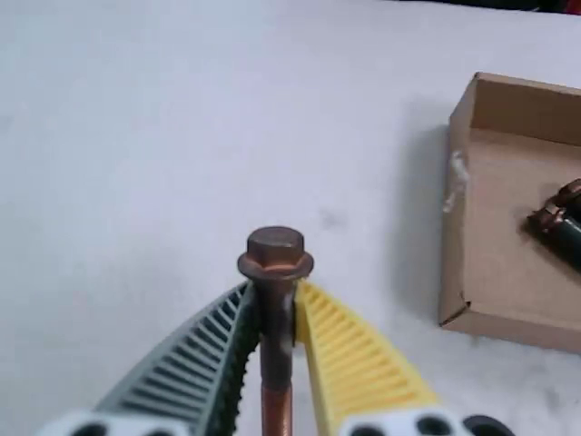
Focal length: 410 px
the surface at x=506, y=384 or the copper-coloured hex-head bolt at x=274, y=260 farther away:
the surface at x=506, y=384
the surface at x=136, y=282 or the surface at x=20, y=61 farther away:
the surface at x=20, y=61
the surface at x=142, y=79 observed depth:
0.317 m
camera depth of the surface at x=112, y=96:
0.307 m
